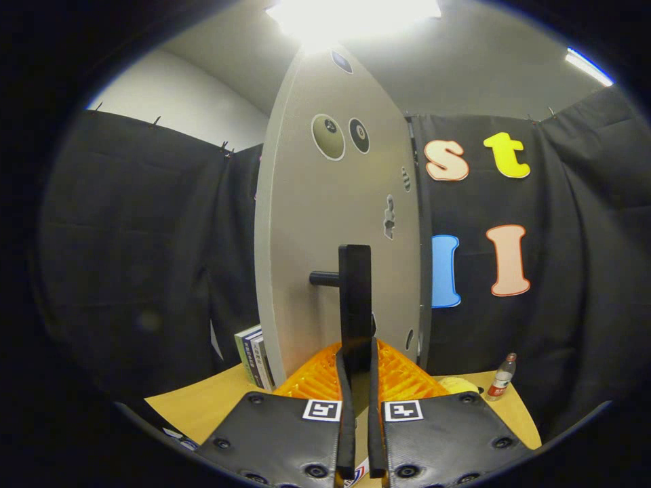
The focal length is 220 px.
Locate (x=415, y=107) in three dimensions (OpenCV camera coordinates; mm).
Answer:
(698, -1384, 1466)

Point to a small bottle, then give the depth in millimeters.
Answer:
(502, 377), 362 millimeters

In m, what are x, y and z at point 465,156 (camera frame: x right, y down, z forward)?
(0.583, -0.454, 0.756)

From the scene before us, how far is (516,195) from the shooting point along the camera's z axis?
0.638m

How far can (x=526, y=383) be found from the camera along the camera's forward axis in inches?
17.61

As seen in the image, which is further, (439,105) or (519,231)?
(439,105)

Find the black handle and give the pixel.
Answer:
(354, 297)

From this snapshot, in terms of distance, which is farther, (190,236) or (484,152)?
(190,236)

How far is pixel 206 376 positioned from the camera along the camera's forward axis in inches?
32.11

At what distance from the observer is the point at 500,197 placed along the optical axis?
67.3 cm

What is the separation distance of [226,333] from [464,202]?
1304mm

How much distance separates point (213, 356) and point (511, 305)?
1.401 m

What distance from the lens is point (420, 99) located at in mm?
1403

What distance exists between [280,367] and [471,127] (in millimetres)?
1194

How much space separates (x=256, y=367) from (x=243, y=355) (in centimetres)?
6.3

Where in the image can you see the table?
(209, 407)

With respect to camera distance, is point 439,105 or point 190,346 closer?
point 190,346

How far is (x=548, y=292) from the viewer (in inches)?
20.00

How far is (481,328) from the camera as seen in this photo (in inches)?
24.97

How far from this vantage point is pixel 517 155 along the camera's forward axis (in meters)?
0.636

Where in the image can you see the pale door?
(338, 224)
